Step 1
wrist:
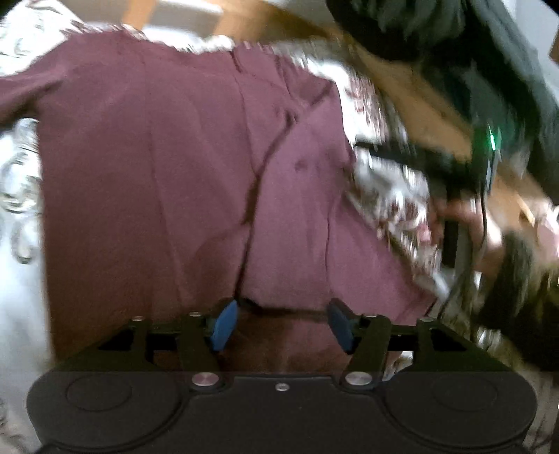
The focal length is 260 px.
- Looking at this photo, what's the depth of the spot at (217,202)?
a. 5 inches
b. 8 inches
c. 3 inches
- b
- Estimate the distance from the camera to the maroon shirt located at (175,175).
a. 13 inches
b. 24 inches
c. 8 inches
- c
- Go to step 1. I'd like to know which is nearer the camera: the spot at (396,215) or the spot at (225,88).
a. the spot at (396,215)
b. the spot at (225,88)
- b
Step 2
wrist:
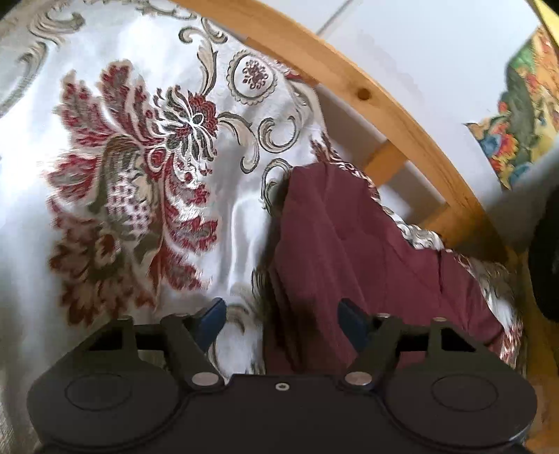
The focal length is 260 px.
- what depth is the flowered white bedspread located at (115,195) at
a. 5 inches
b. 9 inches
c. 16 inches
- a
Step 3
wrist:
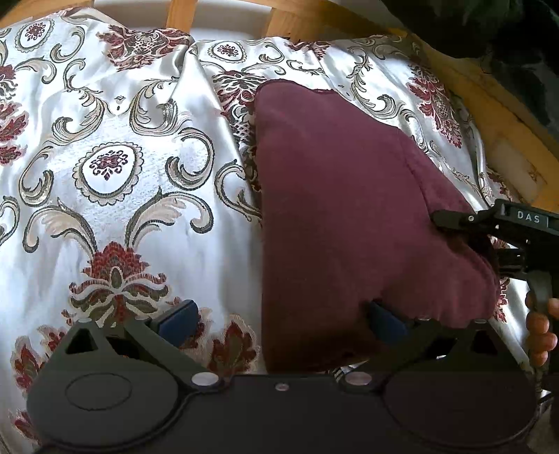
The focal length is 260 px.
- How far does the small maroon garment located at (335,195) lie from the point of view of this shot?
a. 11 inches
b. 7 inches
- b
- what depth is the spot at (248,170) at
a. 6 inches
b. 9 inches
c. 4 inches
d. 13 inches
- b
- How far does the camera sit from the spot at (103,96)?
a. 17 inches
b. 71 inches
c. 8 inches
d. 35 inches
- c
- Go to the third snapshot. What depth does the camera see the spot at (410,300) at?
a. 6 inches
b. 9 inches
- a
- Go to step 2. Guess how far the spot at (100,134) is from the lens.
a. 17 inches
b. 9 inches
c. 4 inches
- c
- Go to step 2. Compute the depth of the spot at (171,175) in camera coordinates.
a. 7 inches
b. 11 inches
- a
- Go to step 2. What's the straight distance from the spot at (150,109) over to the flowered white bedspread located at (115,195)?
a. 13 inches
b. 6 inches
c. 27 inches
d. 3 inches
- d
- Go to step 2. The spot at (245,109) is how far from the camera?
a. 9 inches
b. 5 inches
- a
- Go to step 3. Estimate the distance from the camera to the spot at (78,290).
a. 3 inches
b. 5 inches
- b
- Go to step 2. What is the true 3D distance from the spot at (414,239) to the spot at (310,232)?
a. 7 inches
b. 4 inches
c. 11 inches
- c
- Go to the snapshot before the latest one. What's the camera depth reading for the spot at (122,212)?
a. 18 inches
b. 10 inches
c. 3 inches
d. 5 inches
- d
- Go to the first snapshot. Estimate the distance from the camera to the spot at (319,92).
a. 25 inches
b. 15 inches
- b
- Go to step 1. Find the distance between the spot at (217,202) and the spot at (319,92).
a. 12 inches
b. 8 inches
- a
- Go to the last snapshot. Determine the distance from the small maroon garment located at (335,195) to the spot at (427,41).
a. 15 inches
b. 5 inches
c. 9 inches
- a
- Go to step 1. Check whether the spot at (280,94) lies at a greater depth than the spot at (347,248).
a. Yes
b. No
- a
